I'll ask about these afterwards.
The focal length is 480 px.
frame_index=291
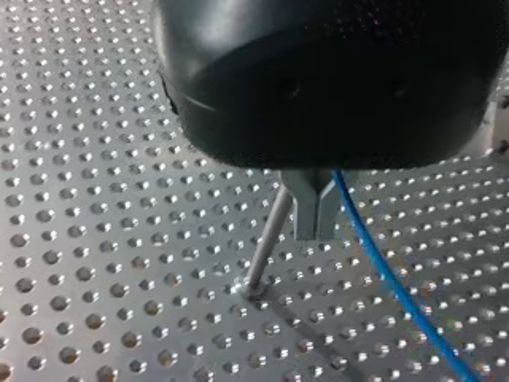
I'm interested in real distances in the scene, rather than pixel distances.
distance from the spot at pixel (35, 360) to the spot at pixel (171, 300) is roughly 3 inches
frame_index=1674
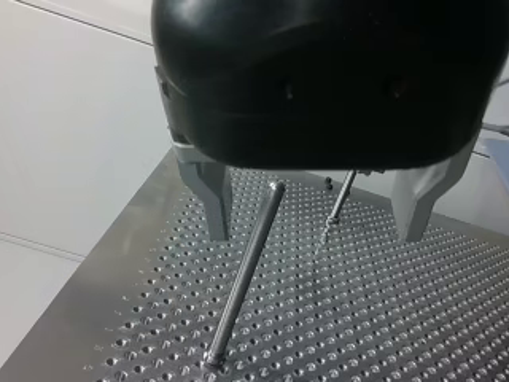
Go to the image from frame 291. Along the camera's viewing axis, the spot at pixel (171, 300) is 10 inches out.
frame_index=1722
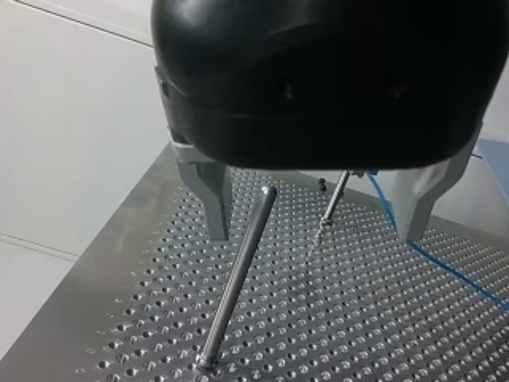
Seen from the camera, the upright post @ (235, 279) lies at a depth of 13 inches.
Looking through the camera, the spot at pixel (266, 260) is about 21 inches away.
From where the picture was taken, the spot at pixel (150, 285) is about 17 inches away.
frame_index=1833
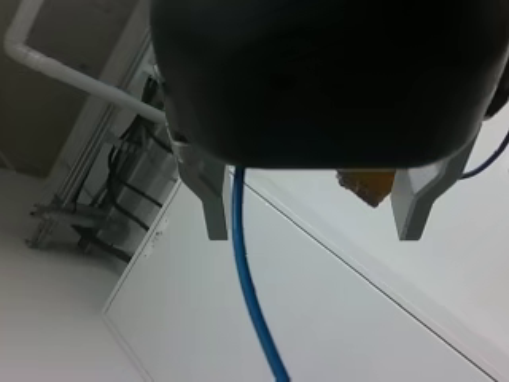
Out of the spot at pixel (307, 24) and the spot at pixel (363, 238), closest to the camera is the spot at pixel (307, 24).
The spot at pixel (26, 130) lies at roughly 91 inches from the camera.
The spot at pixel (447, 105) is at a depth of 3 inches.
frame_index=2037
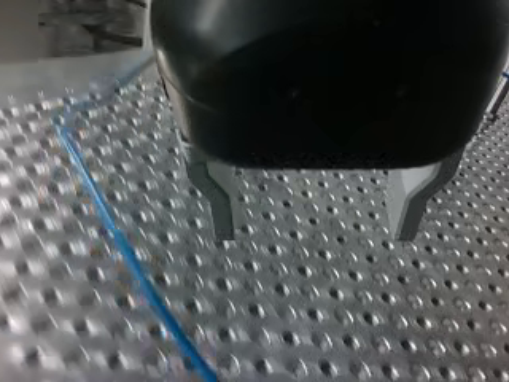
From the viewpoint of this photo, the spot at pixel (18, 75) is 14 inches away.
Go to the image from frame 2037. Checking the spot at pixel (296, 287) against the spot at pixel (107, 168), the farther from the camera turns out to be the spot at pixel (107, 168).
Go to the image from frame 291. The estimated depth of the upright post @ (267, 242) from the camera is 10 inches.
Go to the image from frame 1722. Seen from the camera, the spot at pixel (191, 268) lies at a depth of 19 inches.
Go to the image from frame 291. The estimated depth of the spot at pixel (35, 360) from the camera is 9 inches.
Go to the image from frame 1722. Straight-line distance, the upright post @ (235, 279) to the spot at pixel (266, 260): 8 inches.
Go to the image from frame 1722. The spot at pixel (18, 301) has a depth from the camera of 51 inches.
